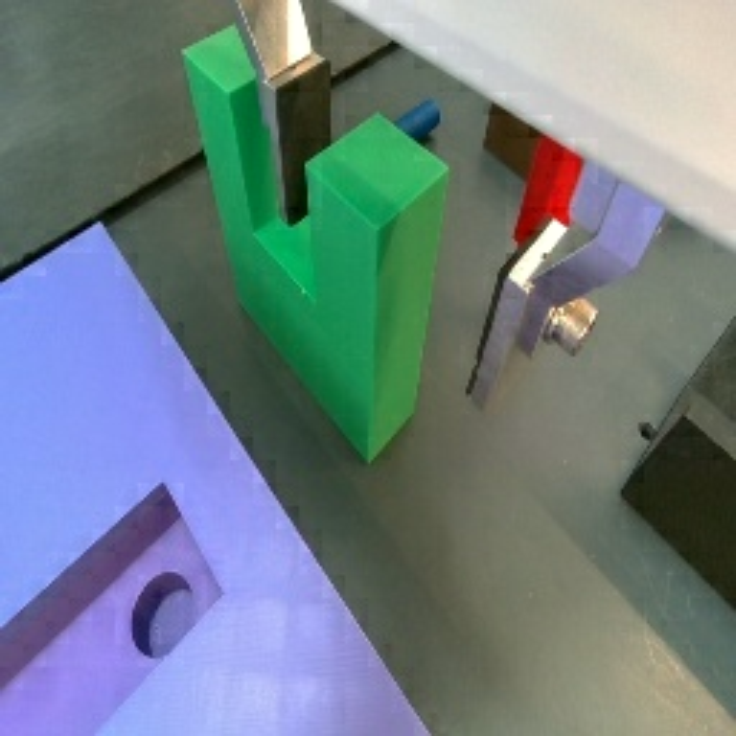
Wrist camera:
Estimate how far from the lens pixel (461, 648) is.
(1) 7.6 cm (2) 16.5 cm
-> (2)
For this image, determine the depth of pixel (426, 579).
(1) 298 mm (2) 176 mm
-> (2)
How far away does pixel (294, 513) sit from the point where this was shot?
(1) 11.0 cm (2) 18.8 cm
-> (2)
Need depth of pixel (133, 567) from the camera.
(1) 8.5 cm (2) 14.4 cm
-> (2)
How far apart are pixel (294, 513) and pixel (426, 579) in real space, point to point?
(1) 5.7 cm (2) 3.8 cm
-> (1)
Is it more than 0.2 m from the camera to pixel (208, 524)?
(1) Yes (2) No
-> (2)
